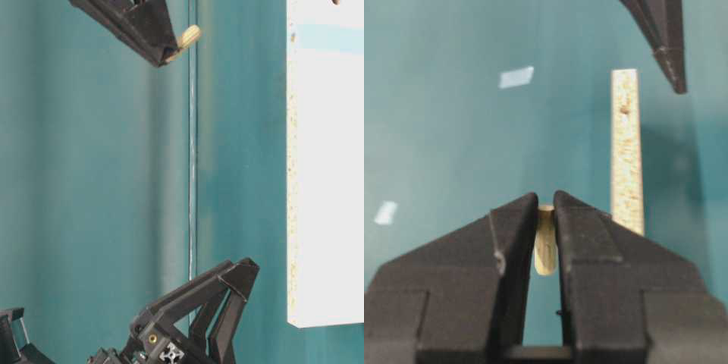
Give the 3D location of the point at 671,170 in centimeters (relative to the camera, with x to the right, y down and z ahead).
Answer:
(8.7, -0.8, 34.1)

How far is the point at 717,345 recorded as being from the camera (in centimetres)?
7.6

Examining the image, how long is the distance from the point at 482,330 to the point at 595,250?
0.100ft

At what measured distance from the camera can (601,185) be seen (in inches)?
13.49

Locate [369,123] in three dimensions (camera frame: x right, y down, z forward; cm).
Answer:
(-15.0, -4.9, 42.1)

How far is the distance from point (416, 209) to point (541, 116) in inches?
4.72

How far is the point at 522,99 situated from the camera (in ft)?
1.332

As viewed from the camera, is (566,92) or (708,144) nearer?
(708,144)

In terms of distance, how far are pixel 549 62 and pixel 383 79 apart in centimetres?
15.3

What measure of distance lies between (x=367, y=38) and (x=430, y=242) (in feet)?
1.454

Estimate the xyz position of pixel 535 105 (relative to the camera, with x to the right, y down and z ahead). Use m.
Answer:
(-0.008, -0.062, 0.400)

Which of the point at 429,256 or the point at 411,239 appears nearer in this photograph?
the point at 429,256

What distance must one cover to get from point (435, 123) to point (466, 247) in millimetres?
319

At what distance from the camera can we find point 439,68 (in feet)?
1.469

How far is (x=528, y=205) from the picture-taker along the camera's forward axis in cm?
13.7

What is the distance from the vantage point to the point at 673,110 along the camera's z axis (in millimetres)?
371

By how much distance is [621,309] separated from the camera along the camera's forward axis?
0.255 ft

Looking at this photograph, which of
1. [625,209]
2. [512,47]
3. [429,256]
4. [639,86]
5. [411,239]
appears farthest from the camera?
[512,47]

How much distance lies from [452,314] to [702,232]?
257 millimetres

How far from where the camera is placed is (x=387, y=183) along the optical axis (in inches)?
14.88

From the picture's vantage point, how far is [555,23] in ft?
1.496

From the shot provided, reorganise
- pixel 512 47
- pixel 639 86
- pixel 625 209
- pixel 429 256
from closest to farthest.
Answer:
pixel 429 256, pixel 625 209, pixel 639 86, pixel 512 47

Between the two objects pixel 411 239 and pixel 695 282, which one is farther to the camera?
pixel 411 239
